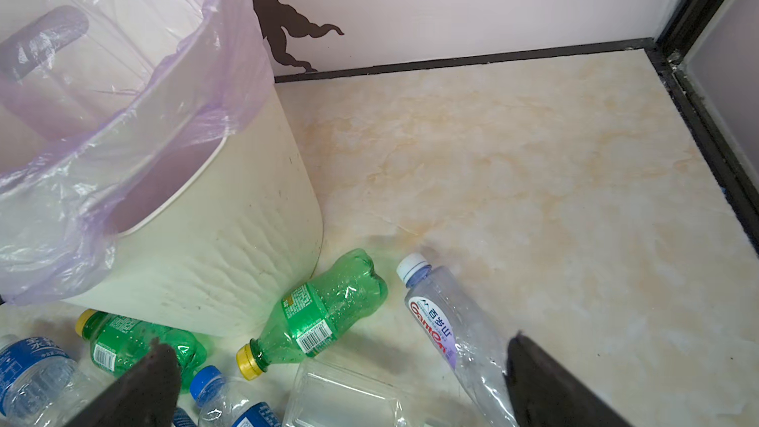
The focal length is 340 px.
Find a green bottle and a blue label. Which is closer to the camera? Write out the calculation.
Green bottle: pixel (343, 295), depth ~ 33.3 cm
Blue label: pixel (31, 349), depth ~ 37.5 cm
Compare the depths: 33.3 < 37.5
Answer: green bottle
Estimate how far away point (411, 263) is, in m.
0.346
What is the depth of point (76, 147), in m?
0.142
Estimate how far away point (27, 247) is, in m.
0.148
